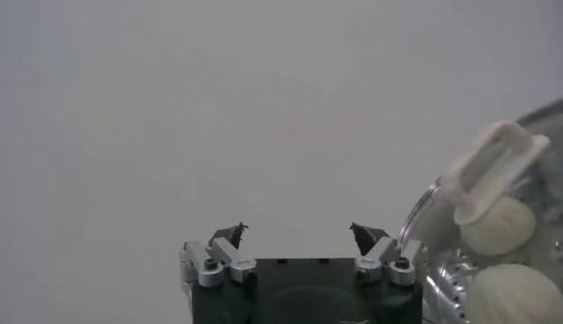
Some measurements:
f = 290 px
Prompt: What's nearer the camera in this picture, the surface at column 55, row 209 or the surface at column 401, row 23?
Response: Measured from the camera, the closer of the surface at column 55, row 209 and the surface at column 401, row 23 is the surface at column 55, row 209.

Prompt: i need the depth for the surface at column 191, row 39
Response: The z-distance from the camera to the surface at column 191, row 39 is 53.7 cm.

Prompt: How far from the camera would you say the surface at column 126, row 191 is?
Response: The distance between the lens and the surface at column 126, row 191 is 50.9 cm.

